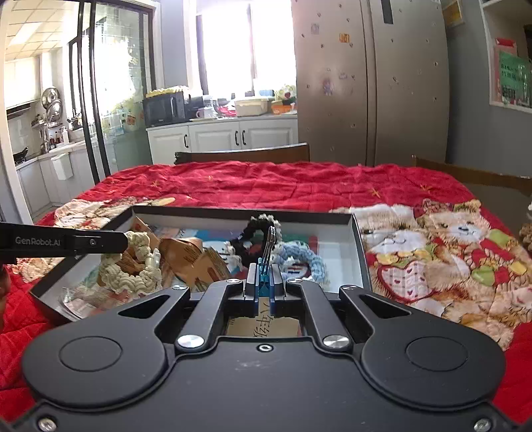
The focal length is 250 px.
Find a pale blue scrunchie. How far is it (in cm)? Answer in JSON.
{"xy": [300, 252], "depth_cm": 24.5}
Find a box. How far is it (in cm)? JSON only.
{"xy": [333, 233], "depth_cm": 28.7}
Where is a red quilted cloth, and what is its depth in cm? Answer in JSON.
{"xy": [305, 186], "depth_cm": 46.6}
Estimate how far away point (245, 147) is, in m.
1.826
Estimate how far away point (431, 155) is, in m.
1.180
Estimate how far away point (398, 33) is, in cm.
94.2
